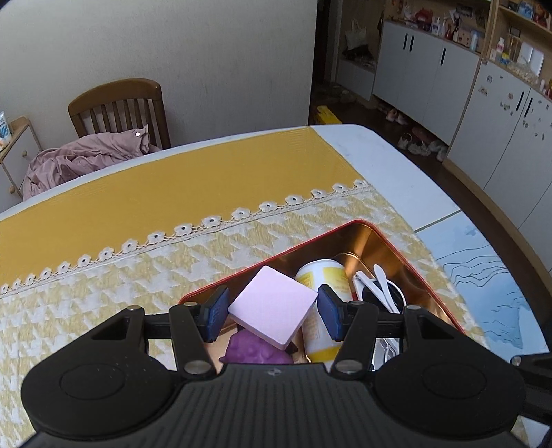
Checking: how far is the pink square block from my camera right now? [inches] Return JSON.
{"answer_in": 6}
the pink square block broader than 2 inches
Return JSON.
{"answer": false}
